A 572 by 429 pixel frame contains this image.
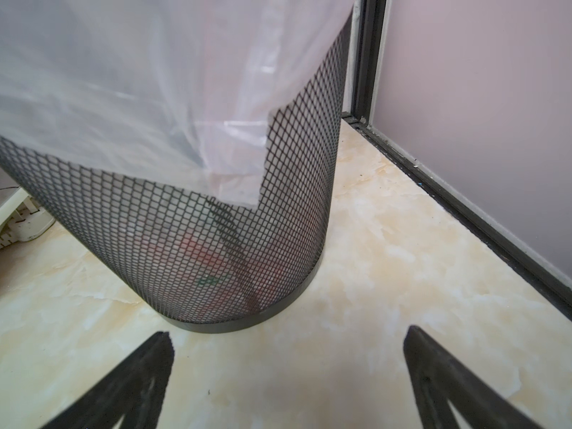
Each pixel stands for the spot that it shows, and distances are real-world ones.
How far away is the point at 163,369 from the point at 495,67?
382 millimetres

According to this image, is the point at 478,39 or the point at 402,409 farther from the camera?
the point at 478,39

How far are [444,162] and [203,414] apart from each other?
1.296ft

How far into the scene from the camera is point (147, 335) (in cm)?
19.4

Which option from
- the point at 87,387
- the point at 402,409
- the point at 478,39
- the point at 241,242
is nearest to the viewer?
the point at 241,242

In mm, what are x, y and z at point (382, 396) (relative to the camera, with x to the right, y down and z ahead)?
(61, 106, 154)

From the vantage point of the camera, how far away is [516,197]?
269 mm

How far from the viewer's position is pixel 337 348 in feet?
0.57

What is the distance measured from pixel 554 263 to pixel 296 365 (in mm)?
287

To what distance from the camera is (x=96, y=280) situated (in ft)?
0.77

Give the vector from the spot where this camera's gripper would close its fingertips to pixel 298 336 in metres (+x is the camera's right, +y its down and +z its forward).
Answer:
(0.008, 0.038, 0.086)

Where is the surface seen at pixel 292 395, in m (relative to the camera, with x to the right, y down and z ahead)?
(0.005, 0.109, 0.159)

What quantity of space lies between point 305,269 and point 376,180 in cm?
17.4

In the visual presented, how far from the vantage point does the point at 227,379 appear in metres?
0.17

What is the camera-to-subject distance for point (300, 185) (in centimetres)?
12.8

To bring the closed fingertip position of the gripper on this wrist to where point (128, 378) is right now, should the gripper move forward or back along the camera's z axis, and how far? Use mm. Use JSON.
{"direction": "back", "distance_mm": 23}

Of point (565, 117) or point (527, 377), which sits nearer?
point (527, 377)

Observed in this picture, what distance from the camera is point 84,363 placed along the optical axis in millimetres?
184

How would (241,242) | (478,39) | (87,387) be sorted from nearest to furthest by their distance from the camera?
1. (241,242)
2. (87,387)
3. (478,39)

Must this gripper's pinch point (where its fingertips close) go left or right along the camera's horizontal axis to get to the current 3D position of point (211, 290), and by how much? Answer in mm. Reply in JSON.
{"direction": "left", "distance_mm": 47}

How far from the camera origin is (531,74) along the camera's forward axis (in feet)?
0.75

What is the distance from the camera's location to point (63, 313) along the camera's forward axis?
0.21 metres

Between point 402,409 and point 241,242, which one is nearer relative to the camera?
point 241,242

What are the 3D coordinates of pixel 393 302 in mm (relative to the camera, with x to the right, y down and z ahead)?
(86, 66, 194)

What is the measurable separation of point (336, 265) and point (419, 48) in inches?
13.36

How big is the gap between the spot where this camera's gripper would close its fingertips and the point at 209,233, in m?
0.06

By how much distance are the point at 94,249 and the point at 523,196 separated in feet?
1.27
